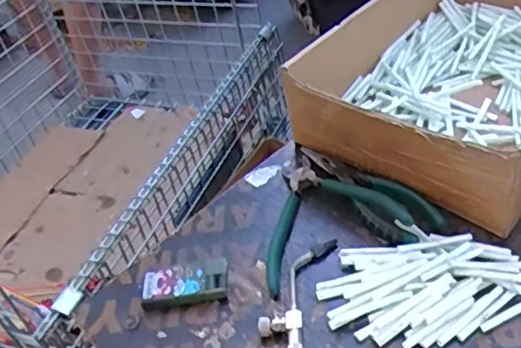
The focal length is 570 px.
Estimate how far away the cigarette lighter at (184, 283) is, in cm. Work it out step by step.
Opposite edges: (141, 290), (227, 277)
Physical size: about 7.0 cm
Apparent size = sqrt((227 - 141)^2 + (290 - 277)^2) = 87 px
Distance = focal length * physical size / apparent size = 570 * 7.0 / 87 = 45.9 cm
